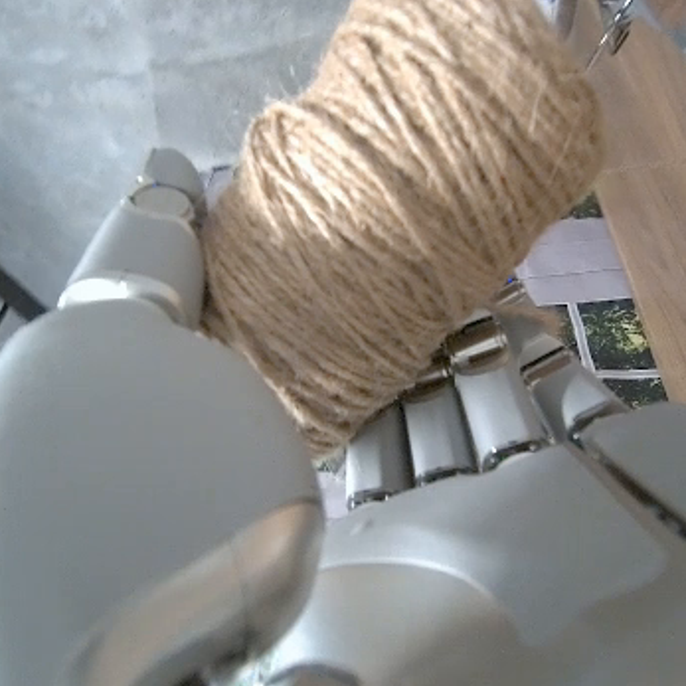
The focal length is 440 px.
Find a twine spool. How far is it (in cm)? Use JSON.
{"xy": [420, 165], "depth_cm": 8.3}
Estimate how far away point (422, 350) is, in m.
0.100
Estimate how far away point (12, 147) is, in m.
1.015
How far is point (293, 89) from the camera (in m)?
0.891
